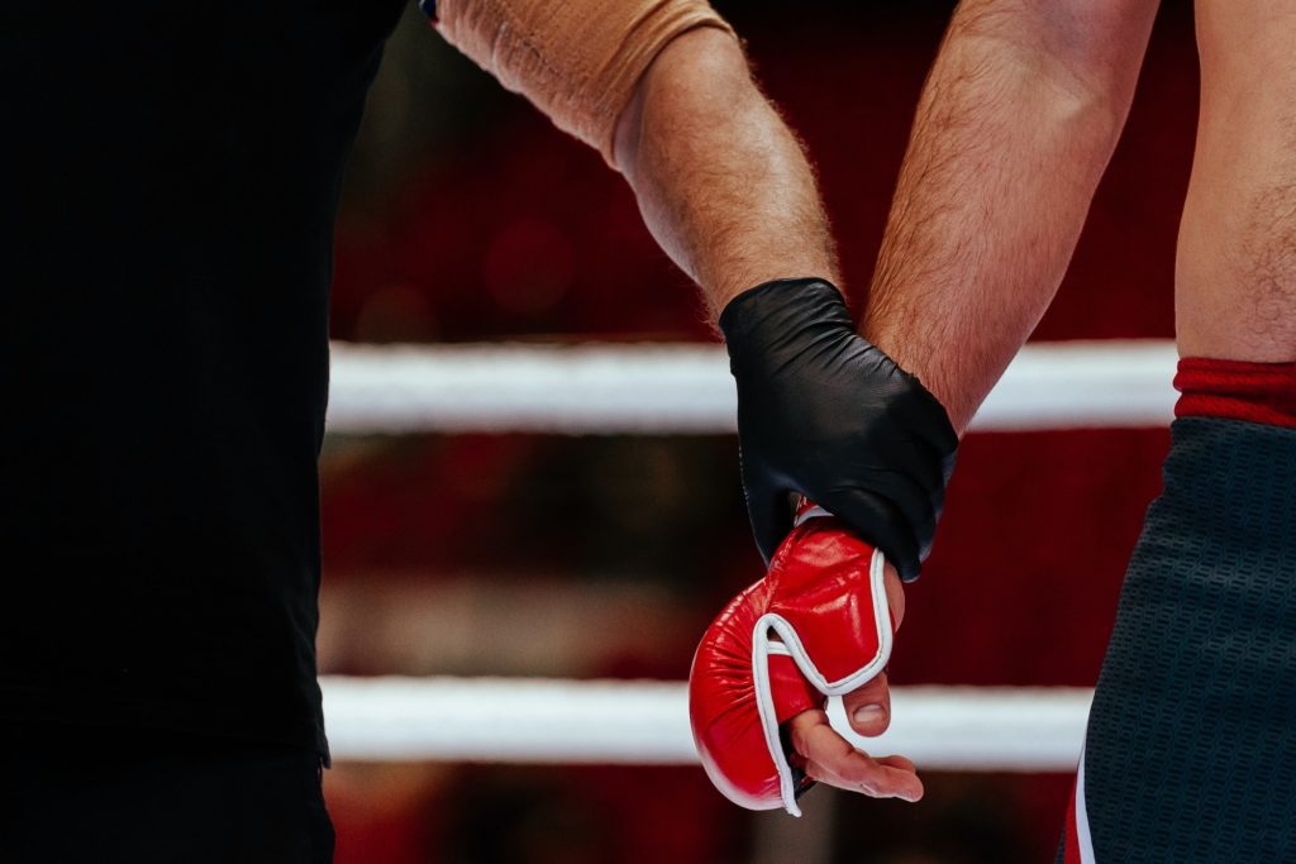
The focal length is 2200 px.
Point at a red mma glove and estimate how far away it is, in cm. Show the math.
Position in the image: (787, 658)
Edges: (722, 791), (849, 534)
Size in the image = √((849 - 722)² + (791 - 534)²) = 287 px
Actual size ≈ 14.0 cm
Depth = focal length × actual size / size in the image = 2200 × 14.0 / 287 = 107.3 cm
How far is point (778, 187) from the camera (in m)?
1.179
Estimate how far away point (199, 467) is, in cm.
113.2
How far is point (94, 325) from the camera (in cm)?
111.3
